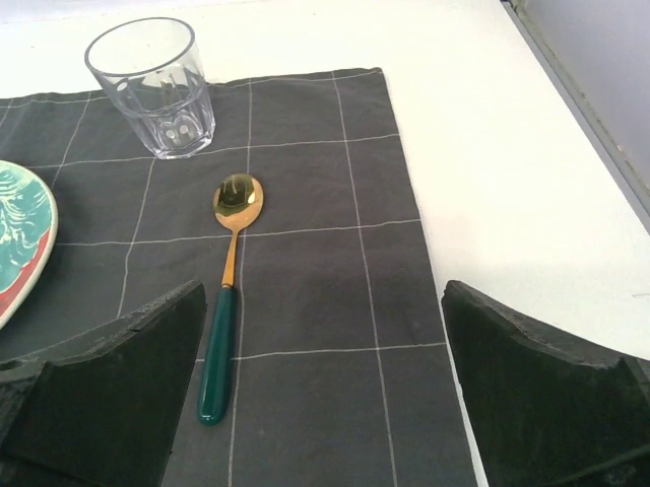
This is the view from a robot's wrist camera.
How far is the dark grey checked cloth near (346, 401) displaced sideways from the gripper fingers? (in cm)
Right by 1.3 cm.
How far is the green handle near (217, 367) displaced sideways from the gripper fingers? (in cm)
Left by 6.5 cm.
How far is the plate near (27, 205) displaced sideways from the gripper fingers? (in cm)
Left by 23.3 cm.
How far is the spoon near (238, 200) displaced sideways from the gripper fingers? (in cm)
Left by 6.5 cm.
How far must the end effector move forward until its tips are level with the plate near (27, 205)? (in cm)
13.7 cm.
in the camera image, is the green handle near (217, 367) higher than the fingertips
No.
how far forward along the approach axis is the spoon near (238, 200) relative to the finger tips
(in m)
0.133 m.
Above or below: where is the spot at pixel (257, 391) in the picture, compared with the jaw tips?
Below.
